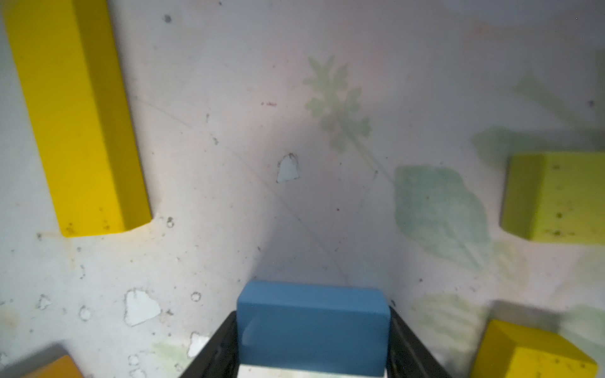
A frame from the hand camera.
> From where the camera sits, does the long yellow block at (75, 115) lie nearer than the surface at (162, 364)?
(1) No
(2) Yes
2
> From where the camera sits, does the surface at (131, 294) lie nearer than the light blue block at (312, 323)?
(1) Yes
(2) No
2
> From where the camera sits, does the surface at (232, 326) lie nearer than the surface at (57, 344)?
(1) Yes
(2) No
1
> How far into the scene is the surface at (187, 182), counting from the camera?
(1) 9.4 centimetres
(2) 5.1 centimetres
1
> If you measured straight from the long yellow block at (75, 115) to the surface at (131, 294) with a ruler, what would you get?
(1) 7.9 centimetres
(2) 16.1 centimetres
1
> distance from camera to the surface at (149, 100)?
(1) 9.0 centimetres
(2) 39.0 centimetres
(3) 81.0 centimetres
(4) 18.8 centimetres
1
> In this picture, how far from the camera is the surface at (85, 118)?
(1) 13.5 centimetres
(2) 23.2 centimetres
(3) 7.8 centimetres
3
